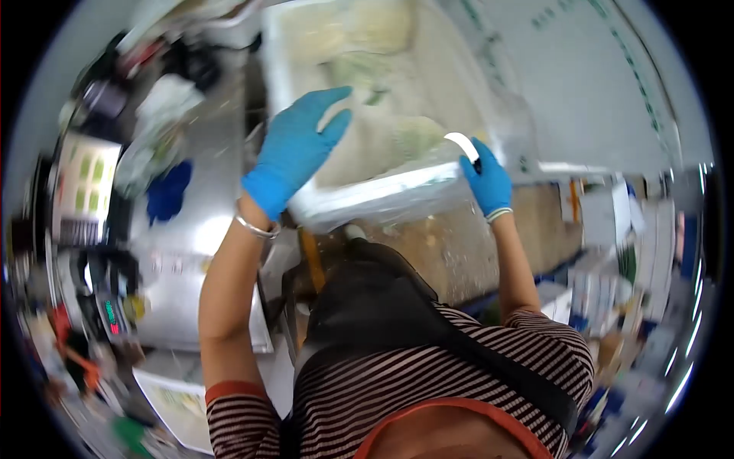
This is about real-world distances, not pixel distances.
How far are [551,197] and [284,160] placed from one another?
2216 millimetres

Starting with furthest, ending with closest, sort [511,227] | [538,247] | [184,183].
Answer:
[538,247] → [184,183] → [511,227]

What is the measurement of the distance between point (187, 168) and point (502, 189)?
83.9 centimetres

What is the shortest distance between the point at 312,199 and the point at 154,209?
2.094 ft

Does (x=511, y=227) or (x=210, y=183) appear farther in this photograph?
(x=210, y=183)

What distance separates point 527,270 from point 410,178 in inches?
11.26

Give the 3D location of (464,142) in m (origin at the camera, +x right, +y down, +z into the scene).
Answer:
(0.188, -0.156, 0.387)

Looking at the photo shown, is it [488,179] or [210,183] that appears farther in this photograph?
[210,183]

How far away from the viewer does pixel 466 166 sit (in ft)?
1.33

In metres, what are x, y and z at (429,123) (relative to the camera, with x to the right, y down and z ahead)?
(0.187, -0.289, 0.591)

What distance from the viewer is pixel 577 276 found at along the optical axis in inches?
60.35

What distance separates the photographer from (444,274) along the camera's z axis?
1577mm

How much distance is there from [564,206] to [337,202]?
239.1cm

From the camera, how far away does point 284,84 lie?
1.281ft

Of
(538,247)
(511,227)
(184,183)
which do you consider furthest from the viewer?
(538,247)

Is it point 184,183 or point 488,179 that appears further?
point 184,183

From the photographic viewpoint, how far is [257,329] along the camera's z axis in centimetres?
65.1

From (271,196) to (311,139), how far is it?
0.07 meters

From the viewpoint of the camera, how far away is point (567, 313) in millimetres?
1183

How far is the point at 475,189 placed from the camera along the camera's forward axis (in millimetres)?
394

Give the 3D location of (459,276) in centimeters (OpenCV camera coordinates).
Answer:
(71.6, 36.3, 160.6)

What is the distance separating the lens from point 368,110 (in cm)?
63.1

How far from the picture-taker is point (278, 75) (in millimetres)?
375
